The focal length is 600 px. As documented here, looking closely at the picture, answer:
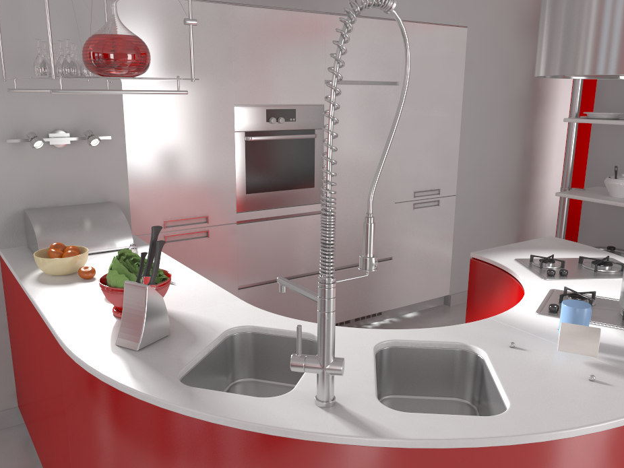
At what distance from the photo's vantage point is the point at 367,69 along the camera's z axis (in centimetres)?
370

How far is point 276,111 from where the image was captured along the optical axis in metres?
3.40

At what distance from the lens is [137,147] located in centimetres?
299

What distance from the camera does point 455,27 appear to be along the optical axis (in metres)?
4.05

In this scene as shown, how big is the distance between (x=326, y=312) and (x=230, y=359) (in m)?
0.63

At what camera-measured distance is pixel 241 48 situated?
10.5ft

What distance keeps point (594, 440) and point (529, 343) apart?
447 millimetres

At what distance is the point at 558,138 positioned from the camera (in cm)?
496

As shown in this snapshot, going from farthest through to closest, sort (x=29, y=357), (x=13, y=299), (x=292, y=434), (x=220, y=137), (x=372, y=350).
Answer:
1. (x=220, y=137)
2. (x=13, y=299)
3. (x=29, y=357)
4. (x=372, y=350)
5. (x=292, y=434)

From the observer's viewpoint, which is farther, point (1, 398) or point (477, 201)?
point (477, 201)

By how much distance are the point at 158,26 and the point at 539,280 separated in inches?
83.4

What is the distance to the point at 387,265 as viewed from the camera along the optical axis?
4.13 meters

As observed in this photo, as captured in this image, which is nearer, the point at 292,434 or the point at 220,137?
the point at 292,434

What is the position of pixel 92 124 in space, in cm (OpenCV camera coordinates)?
(-104, -52, 285)

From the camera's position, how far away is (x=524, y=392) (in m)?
1.46

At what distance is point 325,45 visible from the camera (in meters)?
3.50

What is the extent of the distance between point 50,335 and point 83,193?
1.17 m

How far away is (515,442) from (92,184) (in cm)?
232

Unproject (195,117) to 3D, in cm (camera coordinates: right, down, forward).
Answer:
(-61, -61, 313)

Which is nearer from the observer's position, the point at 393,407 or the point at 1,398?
the point at 393,407

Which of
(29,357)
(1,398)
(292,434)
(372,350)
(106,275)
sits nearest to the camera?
(292,434)

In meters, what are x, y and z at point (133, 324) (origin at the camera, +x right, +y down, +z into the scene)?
(-0.51, 0.26, 1.70)

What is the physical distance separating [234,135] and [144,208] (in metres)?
0.64
